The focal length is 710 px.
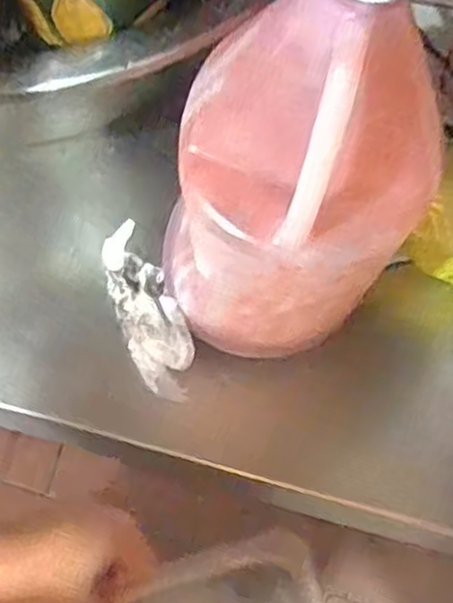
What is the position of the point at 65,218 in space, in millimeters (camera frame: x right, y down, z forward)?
(-124, -62, 563)

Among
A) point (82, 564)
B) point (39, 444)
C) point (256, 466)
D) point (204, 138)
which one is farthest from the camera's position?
point (39, 444)

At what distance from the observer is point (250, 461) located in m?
0.570

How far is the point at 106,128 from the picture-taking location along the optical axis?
0.573 meters

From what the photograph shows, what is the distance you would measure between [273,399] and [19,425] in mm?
201

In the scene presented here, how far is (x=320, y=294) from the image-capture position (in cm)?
43.5

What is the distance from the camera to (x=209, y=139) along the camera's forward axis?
383 millimetres

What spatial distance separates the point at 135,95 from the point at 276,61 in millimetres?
241

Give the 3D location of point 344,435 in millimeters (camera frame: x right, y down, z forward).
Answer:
(94, 109, 572)

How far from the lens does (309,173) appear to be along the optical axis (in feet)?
1.122

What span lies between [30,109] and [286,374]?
0.916 feet

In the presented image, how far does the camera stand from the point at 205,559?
40.8 cm

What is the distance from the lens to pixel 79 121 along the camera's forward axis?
57.0 centimetres

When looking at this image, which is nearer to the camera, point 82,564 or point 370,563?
point 82,564

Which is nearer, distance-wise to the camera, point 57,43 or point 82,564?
point 82,564

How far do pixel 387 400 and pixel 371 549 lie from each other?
146mm

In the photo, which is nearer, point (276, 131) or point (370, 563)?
point (276, 131)

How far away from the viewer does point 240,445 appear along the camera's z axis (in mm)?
568

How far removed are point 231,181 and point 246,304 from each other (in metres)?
0.082

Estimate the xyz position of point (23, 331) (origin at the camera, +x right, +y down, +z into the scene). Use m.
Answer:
(-0.152, 0.023, 0.529)

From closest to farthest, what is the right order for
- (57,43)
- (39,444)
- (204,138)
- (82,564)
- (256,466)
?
1. (82,564)
2. (204,138)
3. (57,43)
4. (256,466)
5. (39,444)

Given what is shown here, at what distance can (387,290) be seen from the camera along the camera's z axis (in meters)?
0.567

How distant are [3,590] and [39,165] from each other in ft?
1.134
